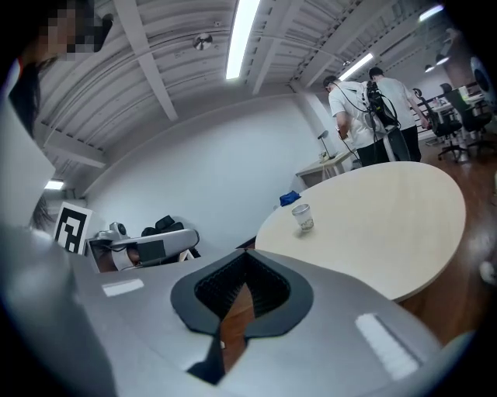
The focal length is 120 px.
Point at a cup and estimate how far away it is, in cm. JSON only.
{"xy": [302, 218], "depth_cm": 40.3}
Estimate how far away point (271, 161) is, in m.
2.133
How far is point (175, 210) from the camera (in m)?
1.765
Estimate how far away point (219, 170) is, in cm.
193.8
